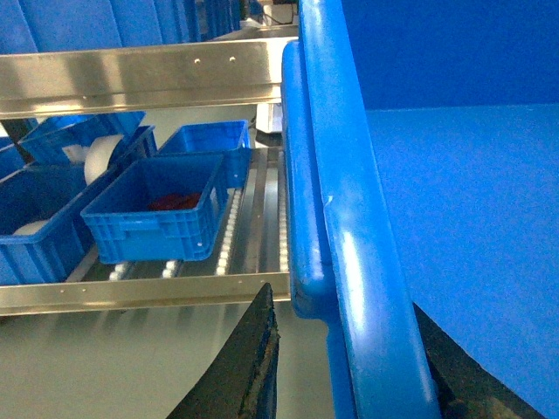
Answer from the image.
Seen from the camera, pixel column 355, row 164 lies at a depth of 90 millimeters.
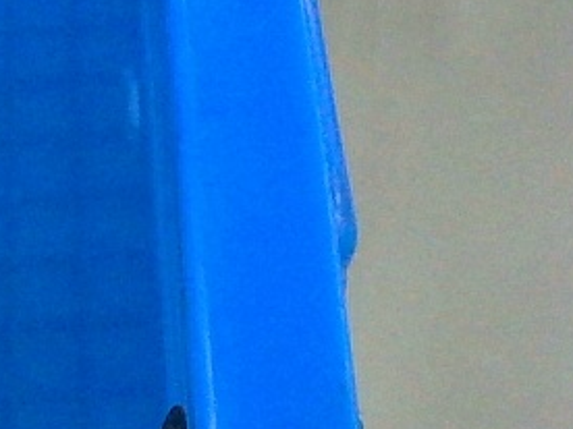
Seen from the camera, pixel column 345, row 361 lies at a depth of 83 millimeters.
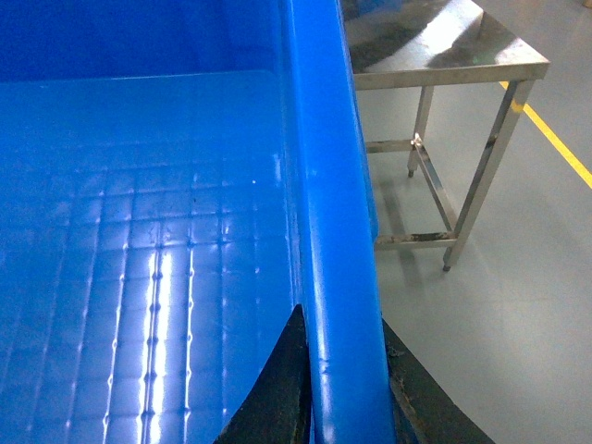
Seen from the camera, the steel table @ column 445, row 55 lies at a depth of 857 millimeters.
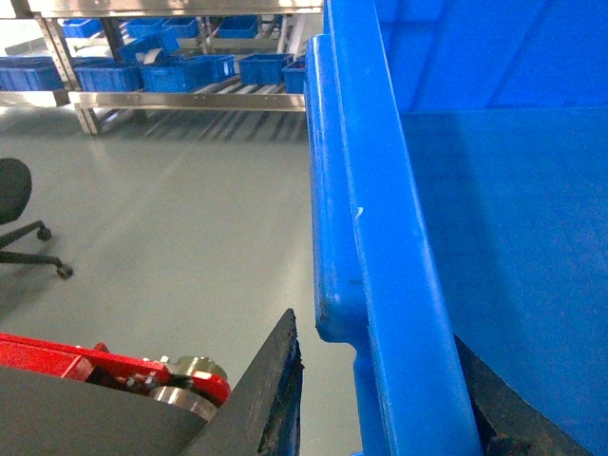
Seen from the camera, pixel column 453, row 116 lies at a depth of 303 millimeters.
